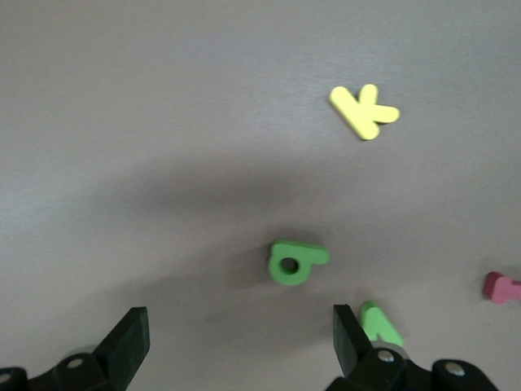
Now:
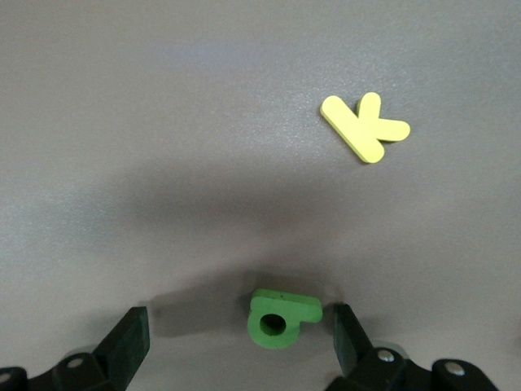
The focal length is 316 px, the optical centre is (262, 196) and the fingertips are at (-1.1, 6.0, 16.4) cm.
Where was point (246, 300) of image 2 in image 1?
[267, 247]
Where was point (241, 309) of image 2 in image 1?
[263, 254]
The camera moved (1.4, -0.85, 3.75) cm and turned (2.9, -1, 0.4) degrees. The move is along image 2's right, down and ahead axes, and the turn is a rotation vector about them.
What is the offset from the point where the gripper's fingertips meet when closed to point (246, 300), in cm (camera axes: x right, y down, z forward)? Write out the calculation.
Same point in image 1: (267, 247)
Lens distortion: small
With the camera's turn undone = (267, 247) rotated by (-2.9, 1, -0.4) degrees = (273, 264)
Parallax in y = 264 − 300 = -36 px
Pixels from centre = 264 − 196 = 68 px
Depth = (focal length × move down − pixels from centre × move ahead) / parallax = (316 × (-0.85) − 68 × 3.75) / (-36) = (-268.6 − 255) / (-36) = -523.6 / (-36) = 14.5 cm
Right of the camera = (x − centre x) × depth / focal length = (246 − 262) × 14.5 / 316 = -0.7 cm
Down from the camera = (y − centre y) × depth / focal length = (300 − 196) × 14.5 / 316 = 4.8 cm
From the fingertips = (right, down, depth) − fingertips = (-0.7, 4.8, 14.5) − (-1.1, 6.0, 16.4) = (0.4, -1.2, -1.9) cm
Is that point where the fingertips would close? maybe
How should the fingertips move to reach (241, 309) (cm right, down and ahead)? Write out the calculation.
Same point in image 1: (263, 254)
Lens distortion: small
With the camera's turn undone = (263, 254) rotated by (-2.9, 1, -0.4) degrees = (269, 271)
Parallax in y = 271 − 309 = -38 px
Pixels from centre = 271 − 196 = 75 px
Depth = (focal length × move down − pixels from centre × move ahead) / parallax = (316 × (-0.85) − 75 × 3.75) / (-38) = (-268.6 − 281.25) / (-38) = -549.85 / (-38) = 14.5 cm
Right of the camera = (x − centre x) × depth / focal length = (241 − 262) × 14.5 / 316 = -1.0 cm
Down from the camera = (y − centre y) × depth / focal length = (309 − 196) × 14.5 / 316 = 5.2 cm
From the fingertips = (right, down, depth) − fingertips = (-1.0, 5.2, 14.5) − (-1.1, 6.0, 16.4) = (0.1, -0.8, -1.9) cm
Is that point where the fingertips would close? maybe
